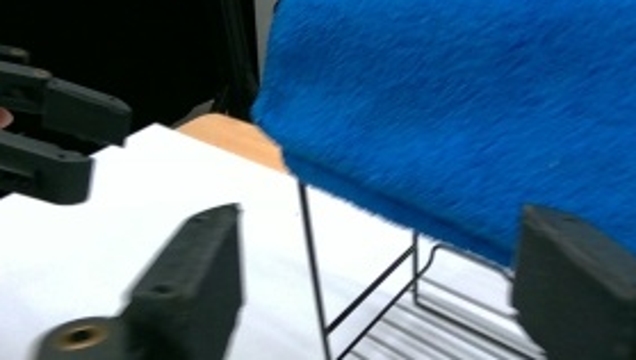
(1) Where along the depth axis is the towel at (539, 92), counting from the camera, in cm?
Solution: 13.8 centimetres.
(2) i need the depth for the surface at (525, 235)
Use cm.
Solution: 9.0 centimetres.
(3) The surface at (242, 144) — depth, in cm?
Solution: 71.0 centimetres.
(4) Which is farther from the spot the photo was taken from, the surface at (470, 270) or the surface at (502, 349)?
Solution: The surface at (470, 270).
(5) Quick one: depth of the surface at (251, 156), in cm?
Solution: 67.6 centimetres.
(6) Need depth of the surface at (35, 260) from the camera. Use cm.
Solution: 50.8 centimetres.
